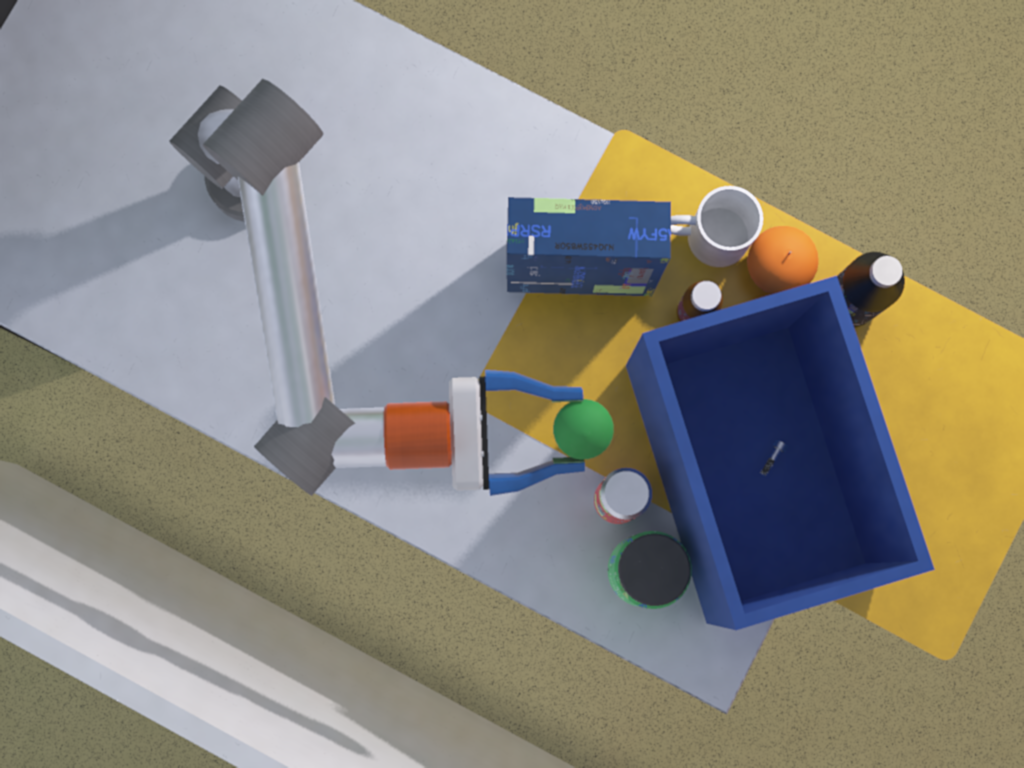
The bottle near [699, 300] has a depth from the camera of 5.2 feet.
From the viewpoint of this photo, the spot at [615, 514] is 5.0 feet away.
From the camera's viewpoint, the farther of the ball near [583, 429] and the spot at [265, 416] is the spot at [265, 416].
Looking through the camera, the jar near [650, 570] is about 5.0 feet away.
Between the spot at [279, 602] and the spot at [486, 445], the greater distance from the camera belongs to the spot at [279, 602].
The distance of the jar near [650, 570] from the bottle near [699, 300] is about 1.0 feet.
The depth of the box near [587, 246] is 4.9 feet.
